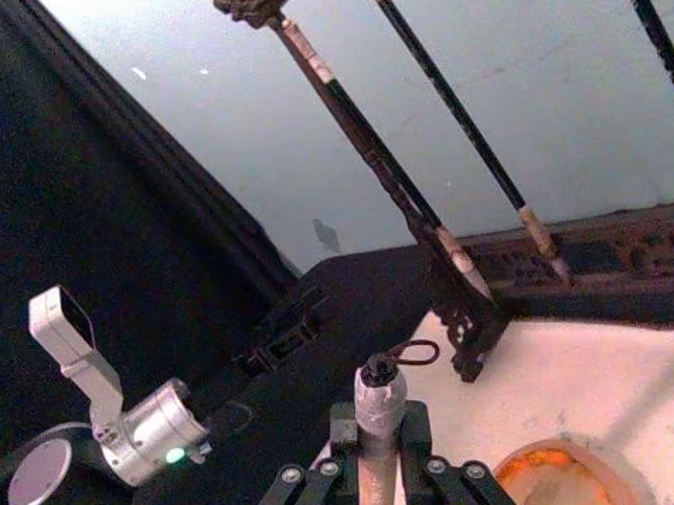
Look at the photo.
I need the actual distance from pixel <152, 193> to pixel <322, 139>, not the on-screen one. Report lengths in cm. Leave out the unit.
43.1
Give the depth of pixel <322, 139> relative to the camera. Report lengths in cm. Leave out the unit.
77.1
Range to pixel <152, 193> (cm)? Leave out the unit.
105.0
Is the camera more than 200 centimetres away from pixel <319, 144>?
No.
